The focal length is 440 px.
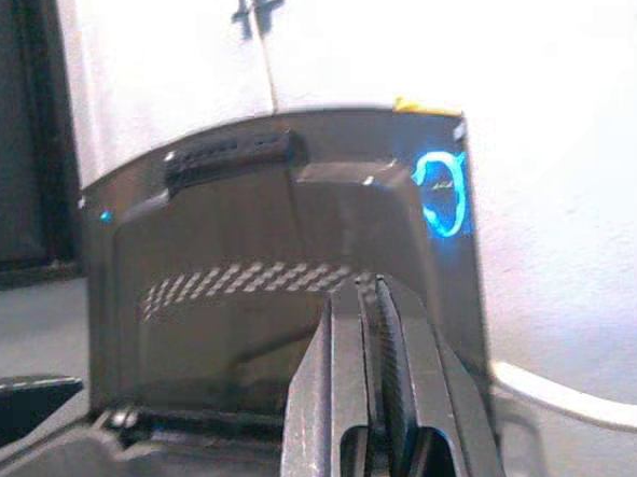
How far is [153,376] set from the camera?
48.4 centimetres

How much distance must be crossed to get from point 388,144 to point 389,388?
1.035 ft

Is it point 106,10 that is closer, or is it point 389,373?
point 389,373

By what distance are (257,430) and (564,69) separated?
0.499m

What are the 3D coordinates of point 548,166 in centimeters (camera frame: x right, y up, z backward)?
(25.5, 8.1, -47.6)

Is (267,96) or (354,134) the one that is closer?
(354,134)

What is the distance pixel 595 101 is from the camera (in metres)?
0.459

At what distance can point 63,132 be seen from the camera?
65.9cm

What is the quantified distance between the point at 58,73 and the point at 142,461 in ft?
1.888

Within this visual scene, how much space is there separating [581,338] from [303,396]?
0.492 meters

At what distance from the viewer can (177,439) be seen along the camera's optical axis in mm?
443

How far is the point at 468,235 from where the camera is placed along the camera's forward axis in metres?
0.341

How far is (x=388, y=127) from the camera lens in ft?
1.201

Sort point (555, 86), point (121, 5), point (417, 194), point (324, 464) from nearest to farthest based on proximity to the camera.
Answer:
1. point (324, 464)
2. point (417, 194)
3. point (555, 86)
4. point (121, 5)

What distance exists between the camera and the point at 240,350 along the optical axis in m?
0.459

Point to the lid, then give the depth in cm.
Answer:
(279,260), 42.0 cm

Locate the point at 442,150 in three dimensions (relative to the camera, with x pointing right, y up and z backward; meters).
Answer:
(0.101, 0.073, -0.352)

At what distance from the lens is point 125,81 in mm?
669
